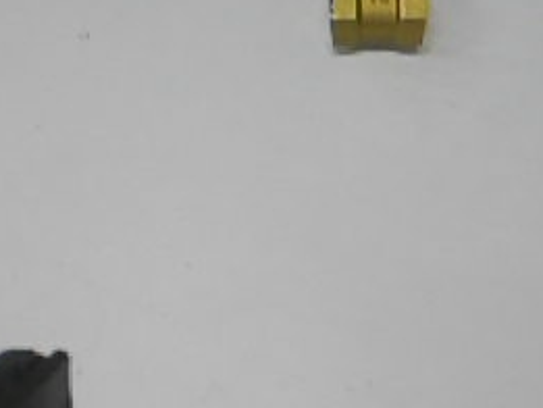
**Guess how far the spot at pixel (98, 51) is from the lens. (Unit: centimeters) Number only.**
37.9

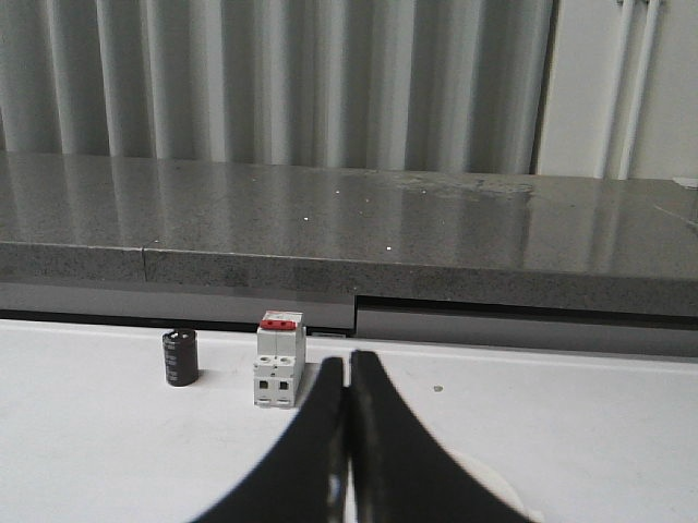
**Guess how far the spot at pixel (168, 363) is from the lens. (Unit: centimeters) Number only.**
49.6

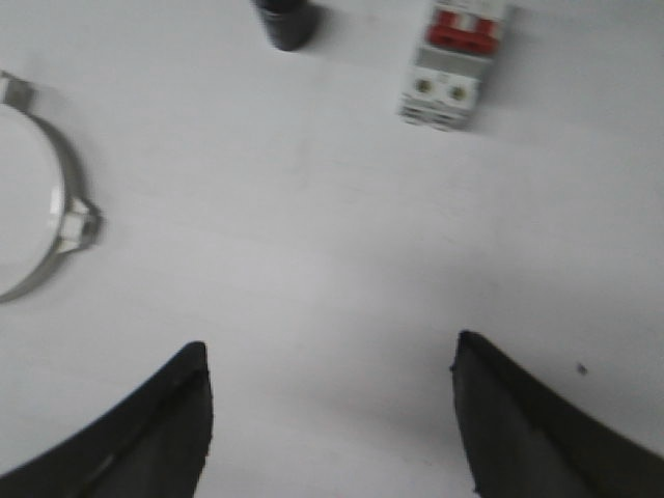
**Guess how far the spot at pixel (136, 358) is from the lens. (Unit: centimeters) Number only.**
30.6

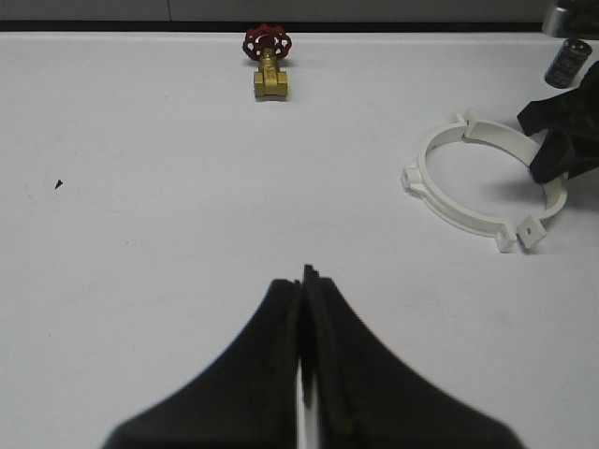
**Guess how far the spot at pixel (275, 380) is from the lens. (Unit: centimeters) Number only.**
7.3

